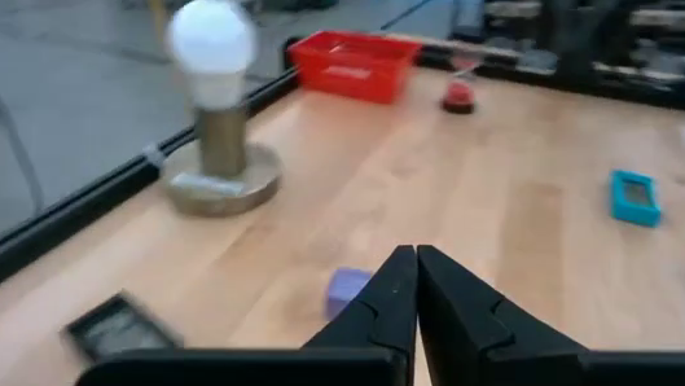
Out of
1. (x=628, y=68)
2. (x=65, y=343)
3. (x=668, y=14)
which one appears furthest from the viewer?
(x=628, y=68)

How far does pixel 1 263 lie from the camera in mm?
289

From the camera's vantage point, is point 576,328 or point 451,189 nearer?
point 576,328

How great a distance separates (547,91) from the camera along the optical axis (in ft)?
1.94

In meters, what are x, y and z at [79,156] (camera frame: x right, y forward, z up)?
(-1.213, 2.020, 0.172)

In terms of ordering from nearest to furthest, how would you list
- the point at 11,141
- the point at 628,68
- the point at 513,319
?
the point at 513,319
the point at 628,68
the point at 11,141

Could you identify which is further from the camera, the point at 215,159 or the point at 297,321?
the point at 215,159

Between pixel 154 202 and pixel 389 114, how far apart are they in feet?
0.94

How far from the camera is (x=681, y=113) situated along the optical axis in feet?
1.75

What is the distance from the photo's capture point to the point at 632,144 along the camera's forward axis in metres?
0.46

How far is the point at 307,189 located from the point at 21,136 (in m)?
2.40

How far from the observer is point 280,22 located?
3.65 metres

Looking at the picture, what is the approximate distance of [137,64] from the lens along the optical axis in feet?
10.10

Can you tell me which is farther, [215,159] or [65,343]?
[215,159]

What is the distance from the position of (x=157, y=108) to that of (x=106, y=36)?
5.393 feet

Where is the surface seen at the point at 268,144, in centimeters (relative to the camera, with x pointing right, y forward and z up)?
(-7.7, 45.2, 5.2)

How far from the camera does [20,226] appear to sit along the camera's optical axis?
1.010ft

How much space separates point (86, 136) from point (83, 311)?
7.348ft

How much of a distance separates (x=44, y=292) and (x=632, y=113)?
2.143 feet

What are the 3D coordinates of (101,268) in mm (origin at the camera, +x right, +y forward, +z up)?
(-165, 301, -52)

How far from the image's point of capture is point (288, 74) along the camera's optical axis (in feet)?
1.89

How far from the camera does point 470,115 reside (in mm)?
517

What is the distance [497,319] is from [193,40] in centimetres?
28.9
